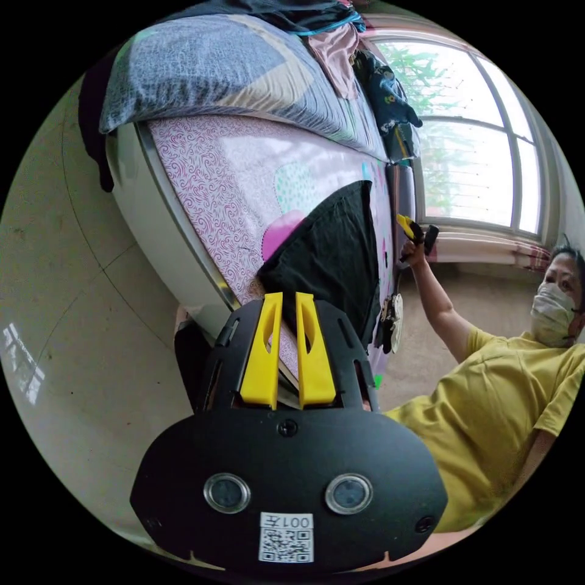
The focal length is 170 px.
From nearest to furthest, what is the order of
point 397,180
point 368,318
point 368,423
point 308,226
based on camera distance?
point 368,423, point 308,226, point 368,318, point 397,180

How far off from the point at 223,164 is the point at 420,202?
8.405 feet

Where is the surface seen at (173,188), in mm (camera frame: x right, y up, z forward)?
(-117, 104, 119)

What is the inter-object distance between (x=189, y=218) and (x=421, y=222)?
2641 mm

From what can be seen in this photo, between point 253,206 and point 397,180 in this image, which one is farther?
point 397,180

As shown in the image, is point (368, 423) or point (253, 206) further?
point (253, 206)

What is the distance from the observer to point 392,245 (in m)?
1.558

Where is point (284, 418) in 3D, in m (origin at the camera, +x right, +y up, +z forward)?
(-0.004, -0.041, 0.050)

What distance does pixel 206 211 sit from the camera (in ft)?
0.499

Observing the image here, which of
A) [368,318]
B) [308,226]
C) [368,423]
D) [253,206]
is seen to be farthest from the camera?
[368,318]

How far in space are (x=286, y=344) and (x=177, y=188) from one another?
256 mm

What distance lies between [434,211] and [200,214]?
2738 mm

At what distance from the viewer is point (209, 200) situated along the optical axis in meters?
0.151

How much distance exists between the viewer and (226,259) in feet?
0.598

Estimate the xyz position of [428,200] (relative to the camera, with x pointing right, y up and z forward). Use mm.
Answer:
(1783, 1303, 1671)

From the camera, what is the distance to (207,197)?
0.148m

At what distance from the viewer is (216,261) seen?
172 millimetres

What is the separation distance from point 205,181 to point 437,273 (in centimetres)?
241.5

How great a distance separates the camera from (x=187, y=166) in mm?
121

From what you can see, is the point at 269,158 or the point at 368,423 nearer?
the point at 368,423

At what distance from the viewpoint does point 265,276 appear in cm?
22.1

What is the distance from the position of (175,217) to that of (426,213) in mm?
2669

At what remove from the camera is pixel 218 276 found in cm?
18.1
